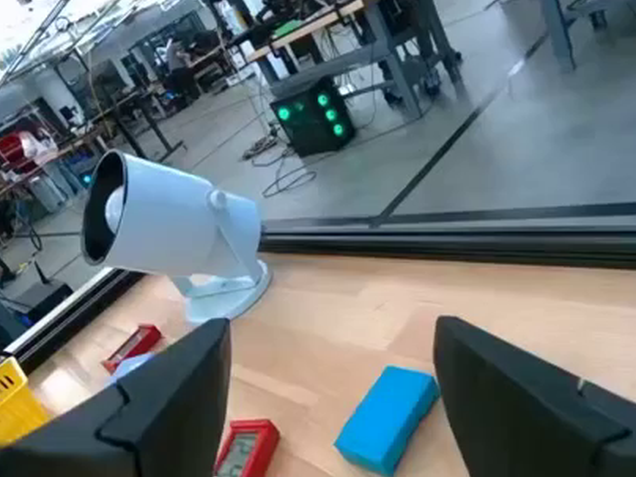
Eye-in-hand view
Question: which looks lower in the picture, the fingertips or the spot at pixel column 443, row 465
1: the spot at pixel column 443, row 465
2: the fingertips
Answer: 1: the spot at pixel column 443, row 465

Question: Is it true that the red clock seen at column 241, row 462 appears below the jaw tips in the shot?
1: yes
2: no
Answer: 1: yes

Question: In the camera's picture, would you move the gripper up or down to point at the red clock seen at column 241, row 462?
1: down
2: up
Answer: 1: down

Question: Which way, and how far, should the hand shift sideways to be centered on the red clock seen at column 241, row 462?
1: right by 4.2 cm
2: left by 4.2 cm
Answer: 2: left by 4.2 cm

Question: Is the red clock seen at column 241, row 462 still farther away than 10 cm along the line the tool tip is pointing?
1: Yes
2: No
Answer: 1: Yes

